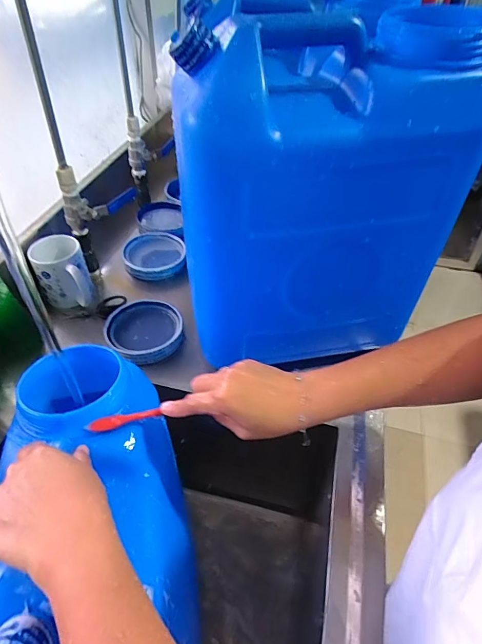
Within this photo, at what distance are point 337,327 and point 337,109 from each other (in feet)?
0.892

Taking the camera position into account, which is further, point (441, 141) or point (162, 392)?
point (162, 392)

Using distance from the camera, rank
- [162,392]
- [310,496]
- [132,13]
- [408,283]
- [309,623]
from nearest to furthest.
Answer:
[408,283]
[162,392]
[309,623]
[310,496]
[132,13]

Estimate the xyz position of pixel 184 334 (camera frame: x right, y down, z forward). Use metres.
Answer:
(-0.092, 0.020, 0.650)

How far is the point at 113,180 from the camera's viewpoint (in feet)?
2.847

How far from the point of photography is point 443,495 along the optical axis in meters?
0.320

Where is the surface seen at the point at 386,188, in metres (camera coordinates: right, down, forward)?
(0.148, -0.135, 0.405)

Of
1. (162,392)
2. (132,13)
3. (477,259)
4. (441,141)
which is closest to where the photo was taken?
(441,141)

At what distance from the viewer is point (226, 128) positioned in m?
0.342

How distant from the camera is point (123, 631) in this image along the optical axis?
0.224 m

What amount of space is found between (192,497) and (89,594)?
1.987 ft

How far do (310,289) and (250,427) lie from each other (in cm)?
18.7

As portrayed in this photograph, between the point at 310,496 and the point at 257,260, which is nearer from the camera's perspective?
the point at 257,260

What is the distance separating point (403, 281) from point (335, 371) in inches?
7.51

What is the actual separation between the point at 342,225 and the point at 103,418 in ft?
1.046

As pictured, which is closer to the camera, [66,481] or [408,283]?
[66,481]

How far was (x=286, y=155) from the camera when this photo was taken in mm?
361

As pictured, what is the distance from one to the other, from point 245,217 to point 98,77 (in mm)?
821

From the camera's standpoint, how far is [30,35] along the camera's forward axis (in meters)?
0.500

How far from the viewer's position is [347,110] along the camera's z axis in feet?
1.240

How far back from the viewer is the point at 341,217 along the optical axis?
41.3cm

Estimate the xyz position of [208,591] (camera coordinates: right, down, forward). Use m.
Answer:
(-0.057, 0.474, 0.701)

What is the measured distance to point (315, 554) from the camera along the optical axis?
77.1cm
